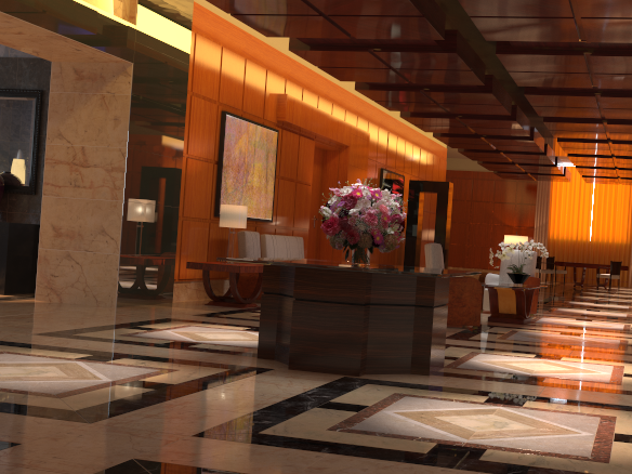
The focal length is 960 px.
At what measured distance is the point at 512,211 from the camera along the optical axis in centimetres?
3355

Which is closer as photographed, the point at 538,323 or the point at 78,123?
the point at 78,123

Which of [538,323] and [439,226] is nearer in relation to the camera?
[538,323]

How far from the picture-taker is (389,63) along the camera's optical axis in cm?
1253

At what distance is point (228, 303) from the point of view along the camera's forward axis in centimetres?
1217

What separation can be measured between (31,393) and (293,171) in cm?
1104

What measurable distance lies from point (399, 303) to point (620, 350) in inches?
150

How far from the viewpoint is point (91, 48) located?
10.2 metres

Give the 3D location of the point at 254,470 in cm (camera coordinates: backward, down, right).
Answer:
(-378, 91, -24)

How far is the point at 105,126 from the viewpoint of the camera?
11059mm

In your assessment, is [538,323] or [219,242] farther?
[219,242]

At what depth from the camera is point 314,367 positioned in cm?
664

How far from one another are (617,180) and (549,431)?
24295 mm

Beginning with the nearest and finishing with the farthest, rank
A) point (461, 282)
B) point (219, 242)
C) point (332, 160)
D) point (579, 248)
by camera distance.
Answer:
point (461, 282) → point (219, 242) → point (332, 160) → point (579, 248)

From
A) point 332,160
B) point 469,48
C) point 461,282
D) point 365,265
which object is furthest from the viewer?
point 332,160

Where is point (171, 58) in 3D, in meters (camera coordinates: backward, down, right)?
(-11.77, -2.14, -1.73)

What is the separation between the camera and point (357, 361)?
6540 millimetres

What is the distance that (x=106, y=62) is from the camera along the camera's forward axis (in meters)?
11.0

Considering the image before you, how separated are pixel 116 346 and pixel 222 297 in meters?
4.89

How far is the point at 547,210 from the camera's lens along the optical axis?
33.0m

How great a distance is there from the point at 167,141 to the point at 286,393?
666 centimetres

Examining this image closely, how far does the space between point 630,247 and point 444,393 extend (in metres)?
28.0

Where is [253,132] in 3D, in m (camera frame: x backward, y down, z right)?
(-14.25, -1.53, -0.90)
